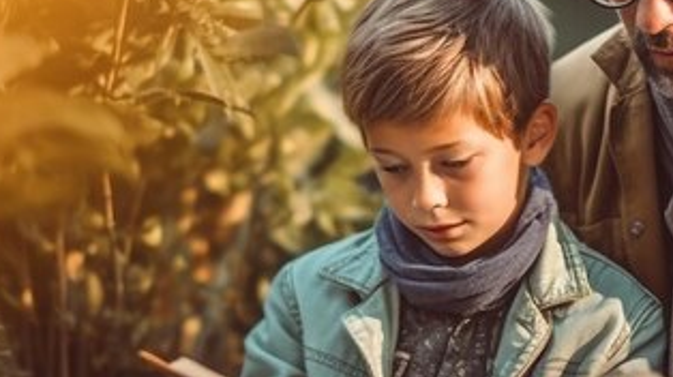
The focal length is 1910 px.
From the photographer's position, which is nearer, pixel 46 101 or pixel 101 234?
pixel 46 101

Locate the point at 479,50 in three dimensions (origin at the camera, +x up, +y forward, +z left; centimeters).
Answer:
(21, 285, -21)

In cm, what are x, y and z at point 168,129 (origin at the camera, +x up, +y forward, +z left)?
(10, 341, 30)

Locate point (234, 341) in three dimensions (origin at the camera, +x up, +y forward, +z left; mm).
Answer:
(-308, 3869, 204)

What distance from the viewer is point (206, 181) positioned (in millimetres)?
3714

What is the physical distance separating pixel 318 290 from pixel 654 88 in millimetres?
636

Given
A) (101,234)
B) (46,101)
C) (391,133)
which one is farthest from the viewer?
(101,234)

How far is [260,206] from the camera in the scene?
3.86 m

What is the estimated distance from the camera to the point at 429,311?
2905 mm

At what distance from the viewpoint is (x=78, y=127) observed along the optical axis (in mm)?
2061

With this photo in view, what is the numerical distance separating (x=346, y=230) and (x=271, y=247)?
0.60 feet

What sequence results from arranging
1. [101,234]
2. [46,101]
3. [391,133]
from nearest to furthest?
[46,101]
[391,133]
[101,234]

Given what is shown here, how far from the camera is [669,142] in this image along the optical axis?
3116mm

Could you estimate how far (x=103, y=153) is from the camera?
2182 mm

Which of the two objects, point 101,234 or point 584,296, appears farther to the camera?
point 101,234

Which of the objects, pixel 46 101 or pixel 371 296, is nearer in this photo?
pixel 46 101

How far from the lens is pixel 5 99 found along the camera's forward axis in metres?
2.03

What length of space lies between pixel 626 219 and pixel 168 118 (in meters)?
0.86

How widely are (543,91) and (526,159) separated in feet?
0.38

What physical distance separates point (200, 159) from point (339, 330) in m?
0.85

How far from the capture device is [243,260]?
152 inches

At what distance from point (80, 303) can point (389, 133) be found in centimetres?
94

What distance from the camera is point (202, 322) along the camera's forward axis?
3.77 m
